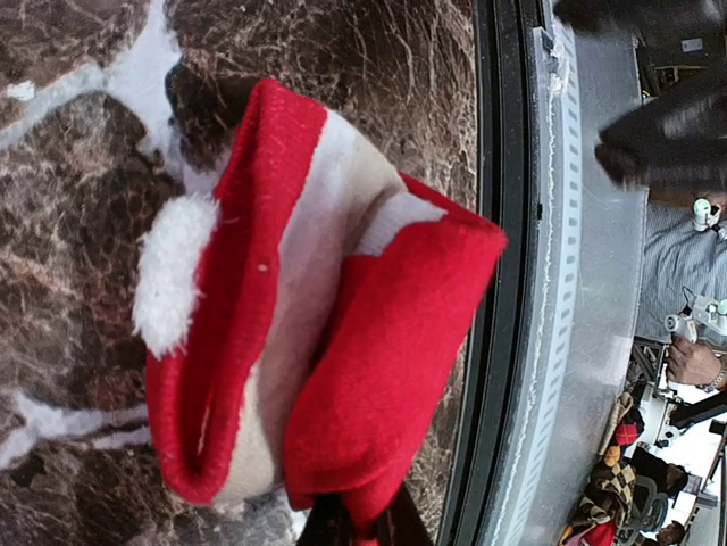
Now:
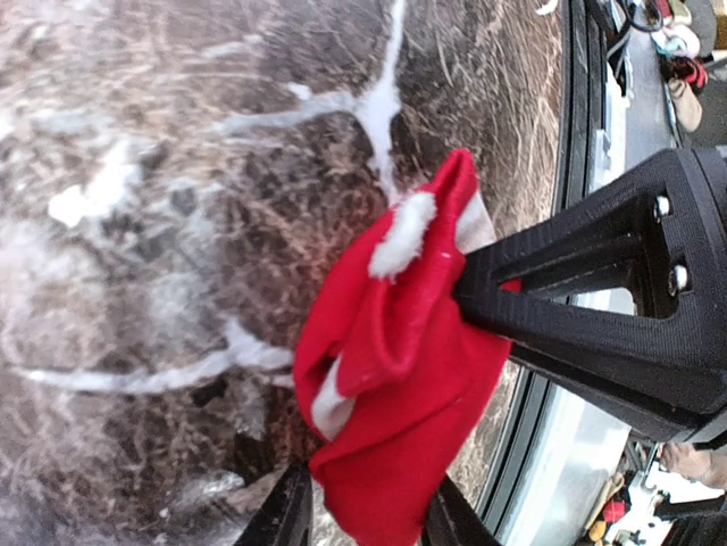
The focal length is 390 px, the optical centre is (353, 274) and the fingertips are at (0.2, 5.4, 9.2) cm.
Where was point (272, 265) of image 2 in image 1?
[38, 320]
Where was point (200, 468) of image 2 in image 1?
[57, 541]
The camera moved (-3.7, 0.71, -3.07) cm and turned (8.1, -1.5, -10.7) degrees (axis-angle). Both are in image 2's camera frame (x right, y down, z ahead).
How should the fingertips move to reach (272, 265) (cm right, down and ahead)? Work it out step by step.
Same point in image 1: (38, 320)
Lens distortion: too large to triangulate
Estimated depth ≈ 8.3 cm
Right of the camera = (x - centre x) · depth / focal length = (272 - 353) · 8.3 / 390 = -1.7 cm
Down from the camera = (y - centre y) · depth / focal length = (265 - 274) · 8.3 / 390 = -0.2 cm
Offset = (right, down, depth) - fingertips = (-1.7, -0.2, 8.3) - (0.2, 5.4, 9.2) = (-1.9, -5.6, -0.9) cm
If I closed now, would that point be between the fingertips? no
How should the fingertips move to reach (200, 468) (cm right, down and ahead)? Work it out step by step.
Same point in image 1: (57, 541)
Lens distortion: too large to triangulate
Estimated depth ≈ 7.7 cm
Right of the camera ≈ -3.5 cm
Down from the camera ≈ 4.4 cm
Offset = (right, down, depth) - fingertips = (-3.5, 4.4, 7.7) - (0.2, 5.4, 9.2) = (-3.7, -1.0, -1.5) cm
If I closed now, would that point be between the fingertips? maybe
